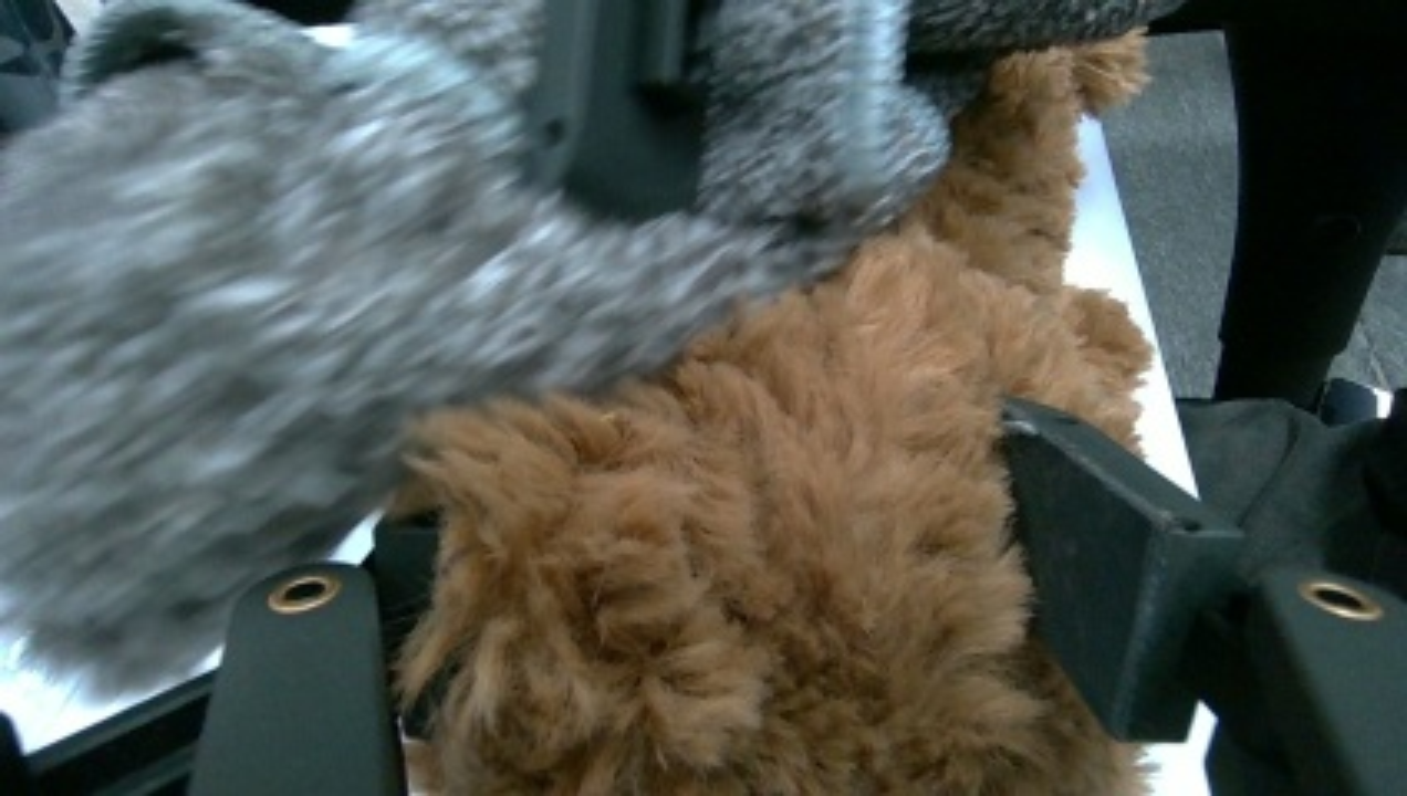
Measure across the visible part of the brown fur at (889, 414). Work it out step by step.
Real span: about 10.3 cm
Edges: (436, 414), (1139, 414)
Span in the image = 1139 - 436 = 703 px
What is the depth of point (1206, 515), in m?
0.070
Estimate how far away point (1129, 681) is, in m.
0.072
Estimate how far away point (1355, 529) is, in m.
0.266
